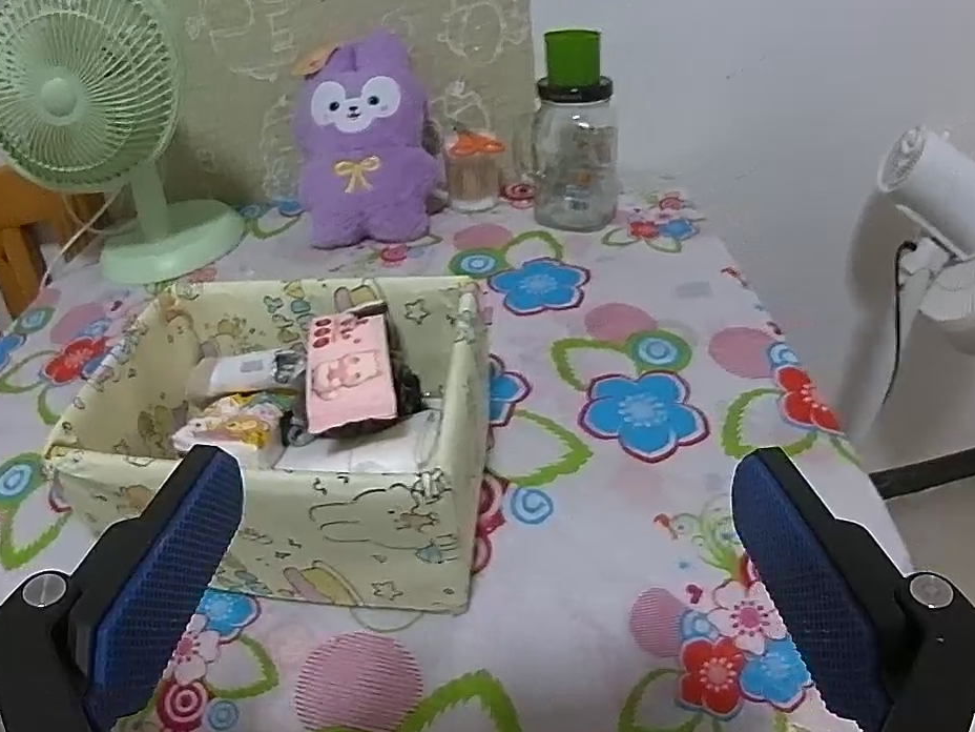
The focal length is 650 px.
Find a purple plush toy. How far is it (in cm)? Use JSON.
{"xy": [365, 183], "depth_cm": 59.3}
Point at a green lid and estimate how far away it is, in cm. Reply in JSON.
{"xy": [569, 49], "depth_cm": 54.0}
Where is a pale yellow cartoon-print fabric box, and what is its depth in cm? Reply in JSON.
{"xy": [359, 539], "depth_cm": 24.0}
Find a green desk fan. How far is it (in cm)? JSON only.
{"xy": [73, 64], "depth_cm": 43.6}
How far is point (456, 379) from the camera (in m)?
0.277
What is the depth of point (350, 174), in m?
0.592
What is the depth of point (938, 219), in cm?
58.4
